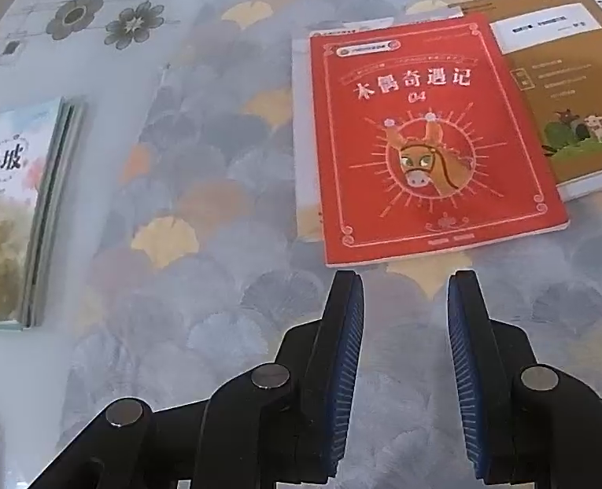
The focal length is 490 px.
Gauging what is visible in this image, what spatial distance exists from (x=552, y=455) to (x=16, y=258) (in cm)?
40.2

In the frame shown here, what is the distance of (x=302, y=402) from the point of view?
0.264ft

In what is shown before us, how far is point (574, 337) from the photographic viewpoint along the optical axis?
0.273 metres

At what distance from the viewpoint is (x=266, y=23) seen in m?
0.443

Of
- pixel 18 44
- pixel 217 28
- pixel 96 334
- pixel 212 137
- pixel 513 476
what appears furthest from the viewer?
pixel 18 44

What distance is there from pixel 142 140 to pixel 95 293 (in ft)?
0.457

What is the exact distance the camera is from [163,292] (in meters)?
0.336

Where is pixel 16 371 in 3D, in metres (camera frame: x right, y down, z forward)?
(-0.237, 0.112, 0.339)

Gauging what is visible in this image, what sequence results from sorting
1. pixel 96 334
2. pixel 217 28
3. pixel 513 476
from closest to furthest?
pixel 513 476
pixel 96 334
pixel 217 28

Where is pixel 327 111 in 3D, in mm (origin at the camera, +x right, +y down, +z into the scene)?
(20, -103, 366)

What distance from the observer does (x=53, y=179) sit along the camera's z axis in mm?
399

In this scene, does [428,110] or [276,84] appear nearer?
[428,110]

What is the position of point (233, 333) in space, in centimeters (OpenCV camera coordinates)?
(-4.6, 5.9, 31.6)

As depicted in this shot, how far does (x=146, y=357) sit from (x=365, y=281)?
0.526 feet

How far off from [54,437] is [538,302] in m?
0.358

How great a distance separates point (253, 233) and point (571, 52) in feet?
1.014

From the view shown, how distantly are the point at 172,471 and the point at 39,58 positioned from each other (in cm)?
57.3

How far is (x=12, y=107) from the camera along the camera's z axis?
46.7 cm

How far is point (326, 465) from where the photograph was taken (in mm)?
73

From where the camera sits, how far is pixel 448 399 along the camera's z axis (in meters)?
0.276

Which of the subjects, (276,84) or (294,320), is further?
(276,84)

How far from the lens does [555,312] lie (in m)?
0.282

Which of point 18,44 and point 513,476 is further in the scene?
point 18,44
